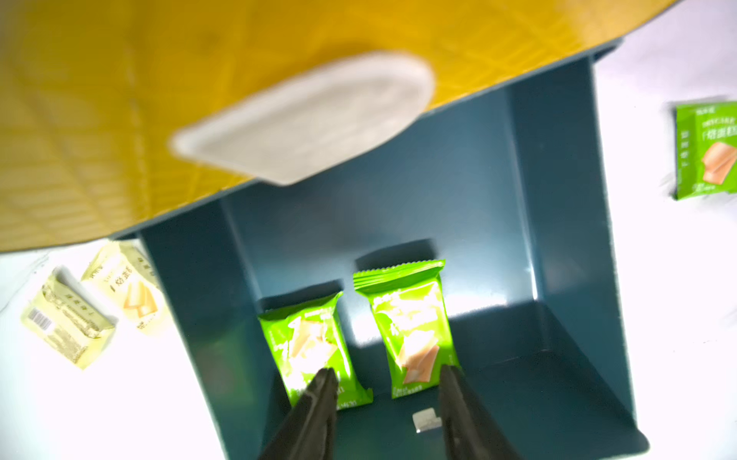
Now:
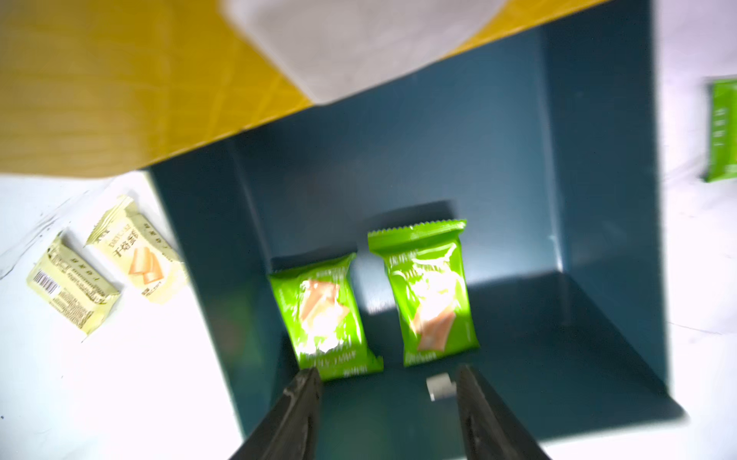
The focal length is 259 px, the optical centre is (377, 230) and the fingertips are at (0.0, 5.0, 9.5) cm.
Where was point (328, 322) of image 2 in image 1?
[317, 359]
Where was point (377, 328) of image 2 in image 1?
[365, 363]
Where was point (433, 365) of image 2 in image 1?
[419, 397]
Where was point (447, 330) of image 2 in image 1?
[432, 362]
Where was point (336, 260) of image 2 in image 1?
[323, 300]
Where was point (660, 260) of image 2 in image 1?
[616, 293]
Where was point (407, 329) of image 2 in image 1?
[393, 364]
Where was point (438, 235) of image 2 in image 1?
[420, 274]
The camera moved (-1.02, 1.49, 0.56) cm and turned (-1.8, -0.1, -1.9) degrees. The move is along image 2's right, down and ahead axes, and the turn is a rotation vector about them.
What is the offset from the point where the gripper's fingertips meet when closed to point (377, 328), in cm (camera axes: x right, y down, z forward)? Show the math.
In image 1: (365, 363)
Lens distortion: small, but non-square pixels can throw off triangulation
Depth by eye ≈ 18.7 cm
Right of the camera ≈ 0.0 cm
Down from the camera ≈ 6.7 cm
From the fingertips = (right, down, depth) - fingertips = (0.0, 6.7, 18.7) - (0.0, 5.0, 9.5) = (0.0, 1.7, 9.2) cm
Between the fingers? no
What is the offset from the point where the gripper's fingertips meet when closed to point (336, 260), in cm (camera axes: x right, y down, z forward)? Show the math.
In image 1: (323, 300)
Lens distortion: small, but non-square pixels can throw off triangulation
Depth by eye ≈ 17.0 cm
Right of the camera ≈ -2.7 cm
Down from the camera ≈ 1.8 cm
From the fingertips = (right, down, depth) - fingertips = (-2.7, 1.8, 17.0) - (0.0, 5.0, 9.5) = (-2.7, -3.2, 7.5) cm
Between the fingers? no
